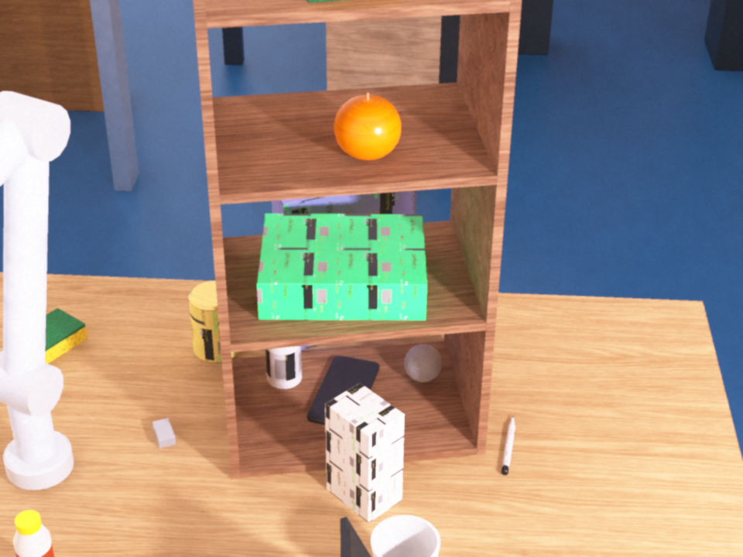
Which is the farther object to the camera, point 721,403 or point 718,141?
point 718,141

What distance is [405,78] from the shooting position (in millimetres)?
3563

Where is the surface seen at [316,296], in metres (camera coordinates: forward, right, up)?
(1.663, -0.071, -0.024)

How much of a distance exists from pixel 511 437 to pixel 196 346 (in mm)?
508

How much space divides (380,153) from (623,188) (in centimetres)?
235.6

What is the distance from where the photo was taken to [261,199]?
1.52 metres

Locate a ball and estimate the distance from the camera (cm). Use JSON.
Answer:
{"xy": [422, 363], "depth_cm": 189.6}

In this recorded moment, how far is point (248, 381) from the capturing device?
76.06 inches

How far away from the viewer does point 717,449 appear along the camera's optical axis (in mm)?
1836

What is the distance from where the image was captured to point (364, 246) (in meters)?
1.72

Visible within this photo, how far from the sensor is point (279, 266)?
1.68 metres

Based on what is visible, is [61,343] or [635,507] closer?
[635,507]

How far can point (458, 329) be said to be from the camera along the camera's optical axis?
5.523ft

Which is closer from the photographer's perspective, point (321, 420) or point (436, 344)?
point (321, 420)

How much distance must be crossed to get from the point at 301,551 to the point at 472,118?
609 mm

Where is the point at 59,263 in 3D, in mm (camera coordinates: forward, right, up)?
(3454, -842, 41)

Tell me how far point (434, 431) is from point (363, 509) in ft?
0.62

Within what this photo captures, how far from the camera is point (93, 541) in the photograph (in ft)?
5.53
